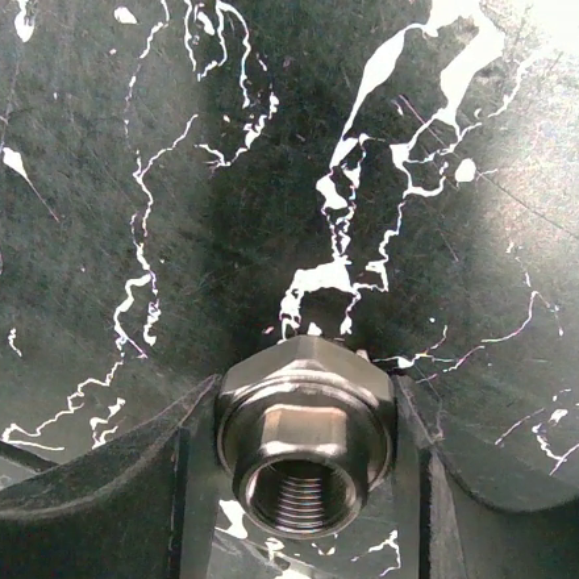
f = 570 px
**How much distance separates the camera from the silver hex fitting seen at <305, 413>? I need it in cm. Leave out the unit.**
11.7

